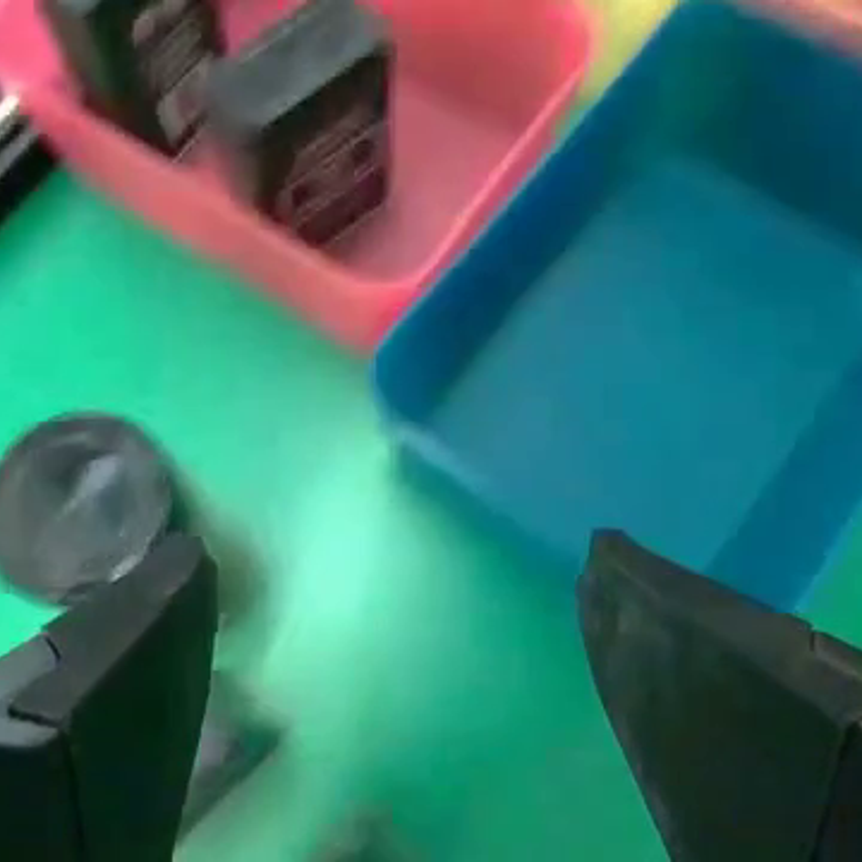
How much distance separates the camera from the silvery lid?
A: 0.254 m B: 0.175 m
B
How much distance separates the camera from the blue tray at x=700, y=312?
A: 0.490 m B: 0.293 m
B
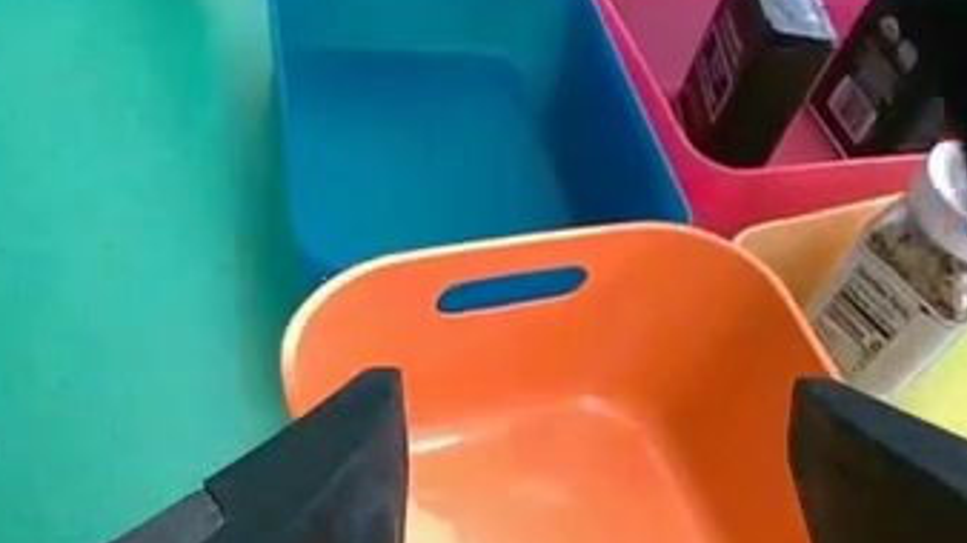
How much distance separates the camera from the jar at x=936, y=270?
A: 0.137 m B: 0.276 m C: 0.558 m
B
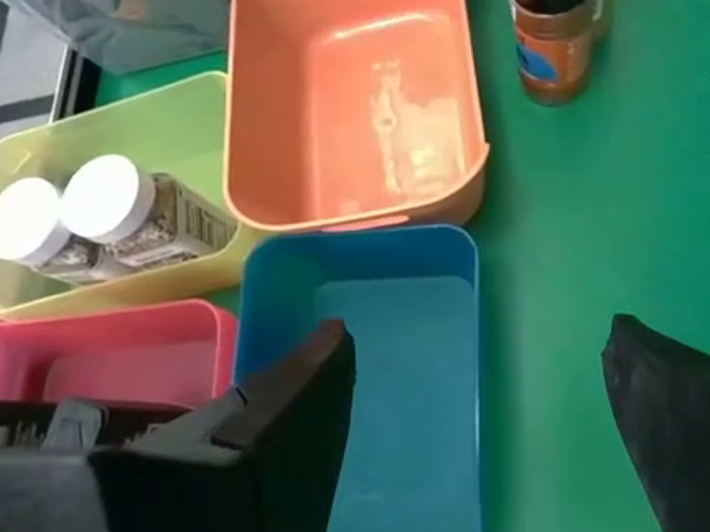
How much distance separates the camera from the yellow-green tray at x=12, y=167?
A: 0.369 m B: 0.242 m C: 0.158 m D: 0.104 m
A
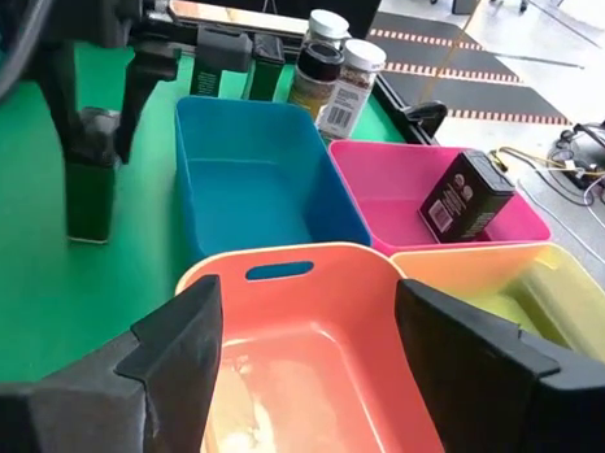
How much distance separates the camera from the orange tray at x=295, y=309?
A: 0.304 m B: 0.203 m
A
